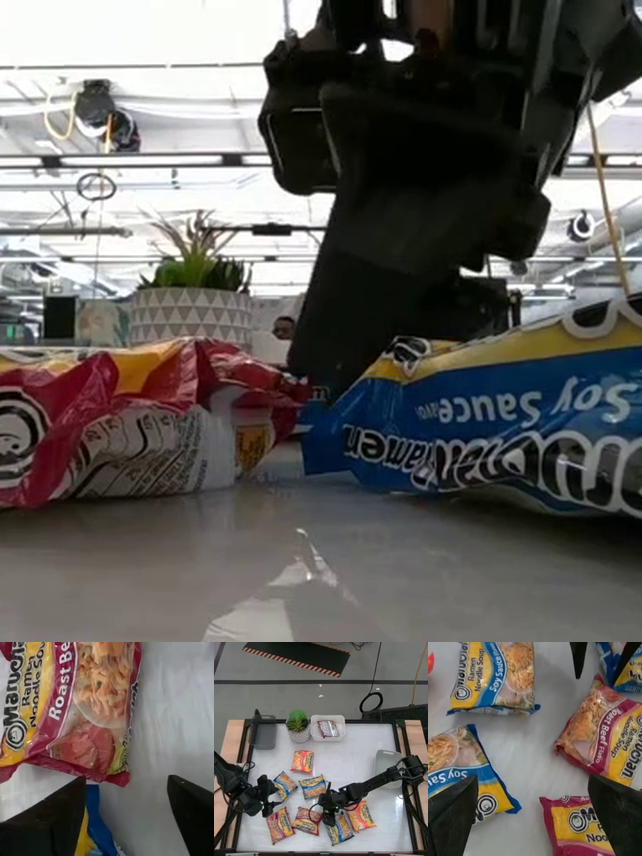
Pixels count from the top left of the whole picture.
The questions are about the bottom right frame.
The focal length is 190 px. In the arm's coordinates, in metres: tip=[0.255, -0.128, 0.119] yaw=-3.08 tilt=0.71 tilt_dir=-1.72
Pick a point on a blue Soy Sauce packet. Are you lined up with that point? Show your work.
Blue Soy Sauce packet: at (437, 776)
Where the gripper would land if lowered vertically: (509, 800)
Gap right in the image ≈ -0.075 m
Gap up in the image ≈ 0.023 m
Image right, in the arm's axes = (cos(yaw), sin(yaw)) = (cos(-3.08), sin(-3.08)) = (-0.998, -0.062)
Image up, in the arm's axes = (-sin(yaw), cos(yaw)) = (0.062, -0.998)
Move = gap right · image right + gap up · image up = -0.075 · (-0.998, -0.062) + 0.023 · (0.062, -0.998) = (0.076, -0.018) m
Goal = tip + move = (0.255, -0.128) + (0.076, -0.018) = (0.331, -0.146) m
Length of the move = √(0.076² + (-0.018)²) = 0.078 m
Lined up (within 0.02 m)? 0.078 ≥ 0.02, so no
